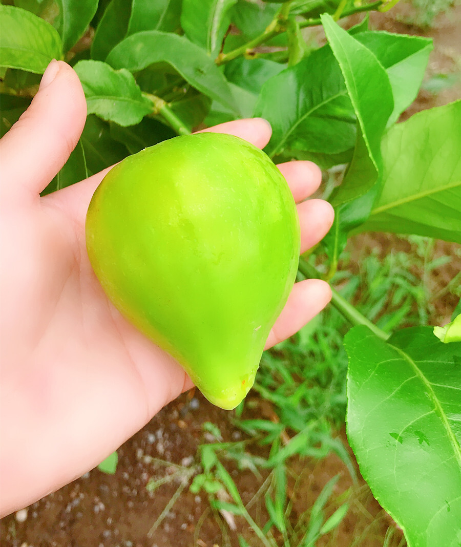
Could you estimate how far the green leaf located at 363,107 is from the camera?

about 33.4 cm

